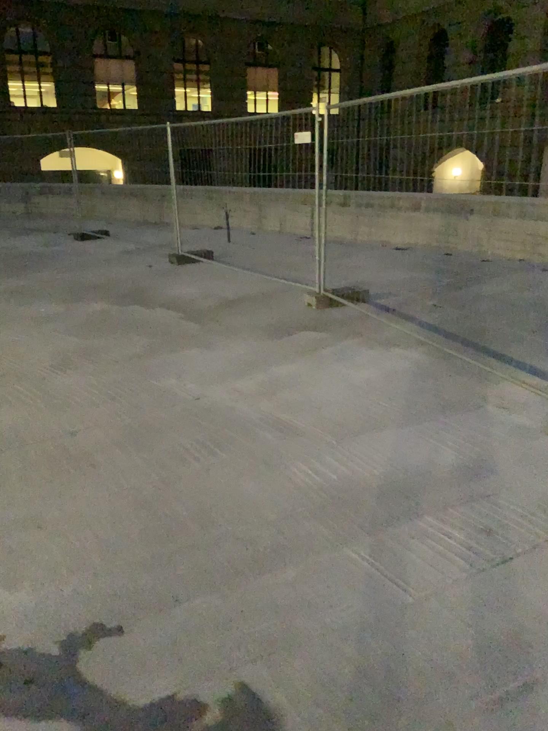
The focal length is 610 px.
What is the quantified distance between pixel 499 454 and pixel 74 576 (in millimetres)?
2187

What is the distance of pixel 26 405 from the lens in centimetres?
391

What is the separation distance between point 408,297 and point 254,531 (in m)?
2.88

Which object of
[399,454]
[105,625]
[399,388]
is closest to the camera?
[105,625]

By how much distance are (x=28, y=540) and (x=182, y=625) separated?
866 mm

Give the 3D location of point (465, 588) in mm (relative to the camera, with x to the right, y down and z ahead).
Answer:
(701, 840, 2209)

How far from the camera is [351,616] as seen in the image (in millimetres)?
2072

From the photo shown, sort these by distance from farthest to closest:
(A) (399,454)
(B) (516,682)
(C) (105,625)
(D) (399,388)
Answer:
(D) (399,388) > (A) (399,454) > (C) (105,625) > (B) (516,682)

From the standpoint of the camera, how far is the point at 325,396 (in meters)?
4.02

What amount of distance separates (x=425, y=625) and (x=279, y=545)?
0.66 m

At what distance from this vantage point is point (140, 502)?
9.15 feet

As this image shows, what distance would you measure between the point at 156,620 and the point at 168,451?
1.30 m

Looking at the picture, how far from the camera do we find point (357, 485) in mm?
2934

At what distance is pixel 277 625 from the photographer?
2037 millimetres

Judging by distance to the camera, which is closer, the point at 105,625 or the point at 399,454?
the point at 105,625

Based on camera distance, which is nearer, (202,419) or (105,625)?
(105,625)

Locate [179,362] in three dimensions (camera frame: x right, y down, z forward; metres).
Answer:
(-0.72, 0.04, 4.71)

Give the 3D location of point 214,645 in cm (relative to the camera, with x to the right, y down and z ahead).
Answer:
(-19, 92, 195)

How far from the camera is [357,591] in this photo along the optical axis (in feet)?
7.20

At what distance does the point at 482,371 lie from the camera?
4453mm

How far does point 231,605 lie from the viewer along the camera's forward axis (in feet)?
6.99

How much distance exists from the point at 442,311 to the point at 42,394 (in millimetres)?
2952

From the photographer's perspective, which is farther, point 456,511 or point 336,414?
point 336,414
